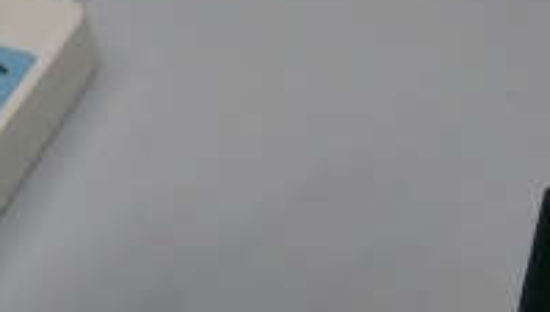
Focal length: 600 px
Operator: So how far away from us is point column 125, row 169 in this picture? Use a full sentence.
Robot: The estimated depth of point column 125, row 169 from the camera is 0.217 m.
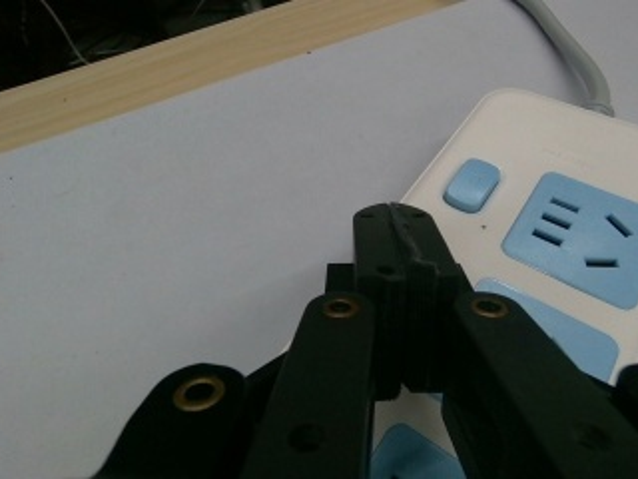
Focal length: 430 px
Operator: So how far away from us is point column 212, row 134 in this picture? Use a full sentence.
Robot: The estimated depth of point column 212, row 134 from the camera is 0.200 m.
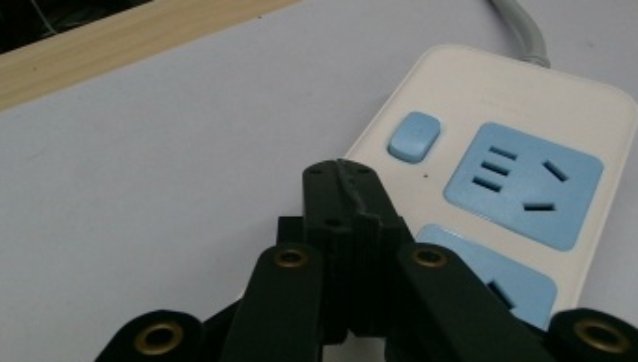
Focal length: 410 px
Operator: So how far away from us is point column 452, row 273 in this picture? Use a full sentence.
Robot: The estimated depth of point column 452, row 273 from the camera is 0.070 m.
